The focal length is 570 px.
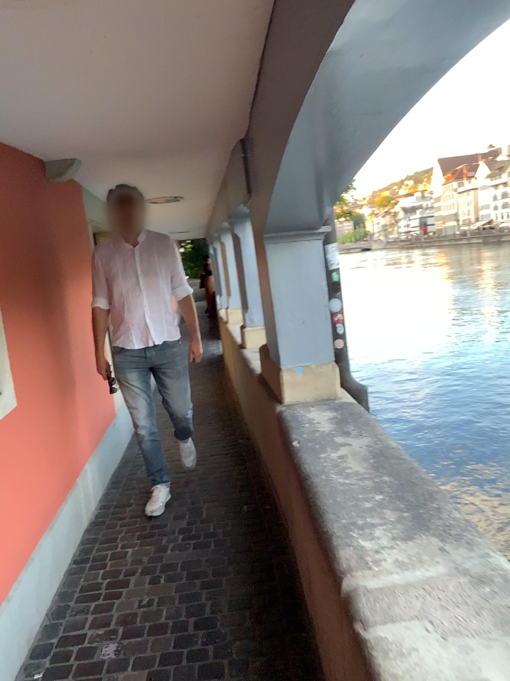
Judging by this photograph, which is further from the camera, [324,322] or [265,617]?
[324,322]

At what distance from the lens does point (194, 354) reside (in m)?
3.62

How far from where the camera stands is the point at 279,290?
292cm

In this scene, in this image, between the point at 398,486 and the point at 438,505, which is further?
the point at 398,486

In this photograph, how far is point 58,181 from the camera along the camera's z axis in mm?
3473

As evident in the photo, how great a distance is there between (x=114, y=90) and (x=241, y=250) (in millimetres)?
2680

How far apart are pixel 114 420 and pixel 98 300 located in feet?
4.40

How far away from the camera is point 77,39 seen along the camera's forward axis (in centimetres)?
144

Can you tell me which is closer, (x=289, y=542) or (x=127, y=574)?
(x=289, y=542)

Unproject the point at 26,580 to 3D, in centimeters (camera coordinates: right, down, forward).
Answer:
(-94, 102, 234)

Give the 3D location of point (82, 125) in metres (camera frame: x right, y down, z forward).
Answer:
(-0.69, -0.84, 2.28)

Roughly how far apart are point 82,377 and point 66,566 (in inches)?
47.0

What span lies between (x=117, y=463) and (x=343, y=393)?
206 centimetres

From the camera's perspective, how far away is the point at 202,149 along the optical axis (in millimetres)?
3123

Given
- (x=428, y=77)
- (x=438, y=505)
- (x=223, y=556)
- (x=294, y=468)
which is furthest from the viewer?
(x=223, y=556)

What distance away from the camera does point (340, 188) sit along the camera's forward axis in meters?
2.06

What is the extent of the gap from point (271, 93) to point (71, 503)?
232 cm

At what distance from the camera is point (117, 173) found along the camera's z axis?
3.56 metres

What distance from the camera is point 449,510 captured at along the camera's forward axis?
161 cm

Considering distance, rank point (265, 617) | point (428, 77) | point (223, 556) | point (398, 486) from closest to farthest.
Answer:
point (428, 77)
point (398, 486)
point (265, 617)
point (223, 556)

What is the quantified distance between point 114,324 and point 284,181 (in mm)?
1879

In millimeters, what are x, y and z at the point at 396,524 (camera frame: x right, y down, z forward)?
(393, 527, 1563)

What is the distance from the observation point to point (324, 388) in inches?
115
